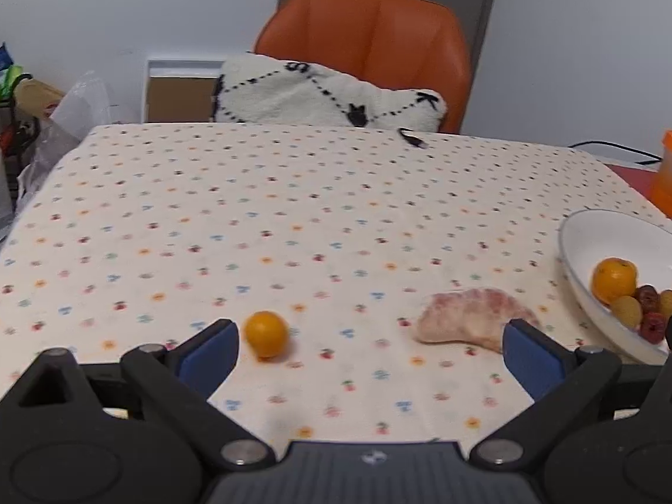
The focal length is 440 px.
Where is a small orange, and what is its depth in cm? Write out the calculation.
Location: (266, 334)
Opposite edges: (254, 313), (280, 357)
Size in the image = sqrt((280 - 254)^2 + (357 - 313)^2) = 51 px
Real size: about 2.7 cm
Distance = focal length * real size / size in the image = 440 * 2.7 / 51 = 23.3 cm
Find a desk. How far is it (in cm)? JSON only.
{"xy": [260, 205], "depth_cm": 35.5}
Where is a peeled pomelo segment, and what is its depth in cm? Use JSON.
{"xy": [474, 319], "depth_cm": 26.5}
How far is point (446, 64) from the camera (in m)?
0.881
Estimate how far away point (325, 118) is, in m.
0.840
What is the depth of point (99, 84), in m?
1.250
